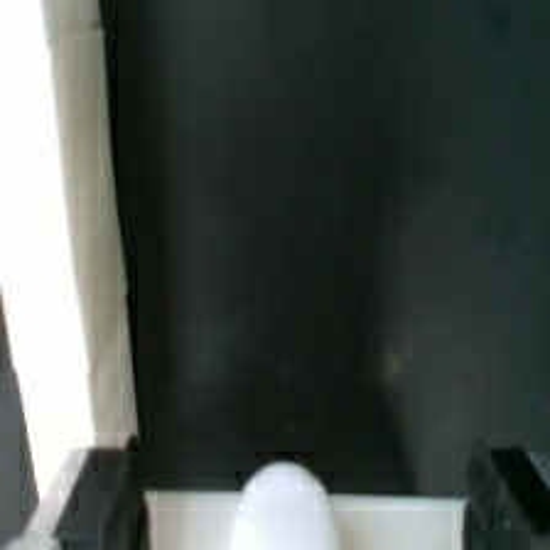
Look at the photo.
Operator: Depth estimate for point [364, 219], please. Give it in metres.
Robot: The range from the camera to point [364, 219] is 0.129 metres.
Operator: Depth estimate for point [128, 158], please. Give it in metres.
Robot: The range from the camera to point [128, 158] is 0.125 metres.
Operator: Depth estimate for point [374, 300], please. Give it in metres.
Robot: The range from the camera to point [374, 300] is 0.136 metres.
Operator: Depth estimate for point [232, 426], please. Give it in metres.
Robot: The range from the camera to point [232, 426] is 0.149 metres.
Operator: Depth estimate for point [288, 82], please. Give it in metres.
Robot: The range from the camera to point [288, 82] is 0.119 metres.
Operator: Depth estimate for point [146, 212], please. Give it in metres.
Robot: The range from the camera to point [146, 212] is 0.129 metres.
